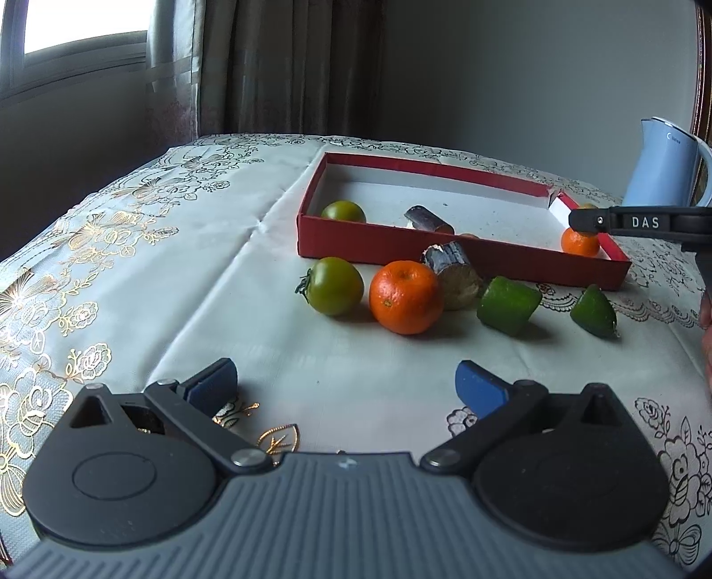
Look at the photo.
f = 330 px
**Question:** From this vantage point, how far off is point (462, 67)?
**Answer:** Depth: 101.0 cm.

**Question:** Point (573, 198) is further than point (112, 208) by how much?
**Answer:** It's 18.9 cm farther away.

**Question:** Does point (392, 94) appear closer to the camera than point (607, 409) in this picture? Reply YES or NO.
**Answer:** NO

